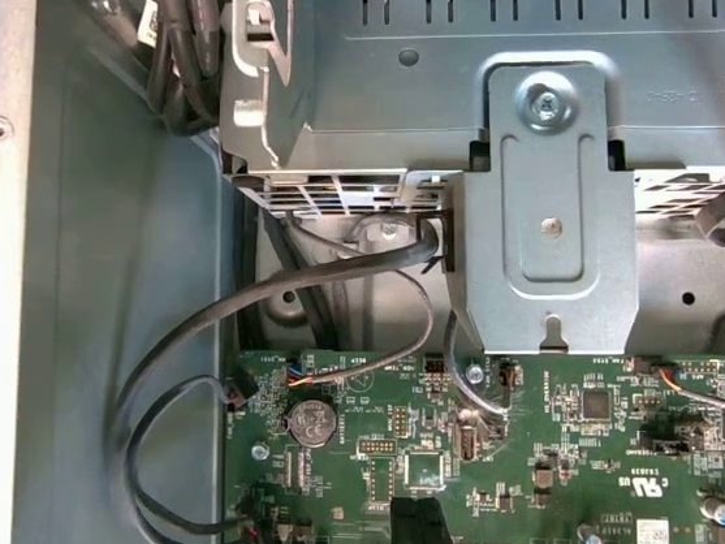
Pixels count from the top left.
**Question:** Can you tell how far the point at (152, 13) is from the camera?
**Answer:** Looks like 14.3 cm.

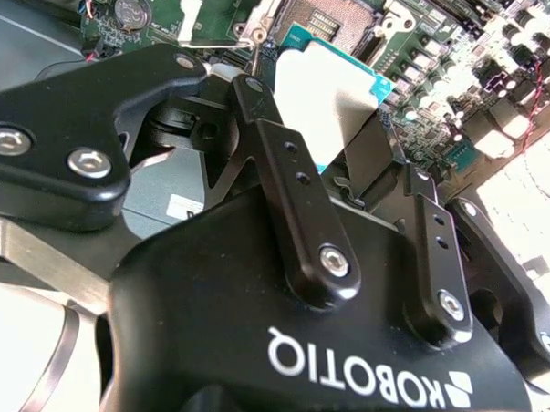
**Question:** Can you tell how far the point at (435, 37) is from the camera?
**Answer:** Looks like 23.6 cm.

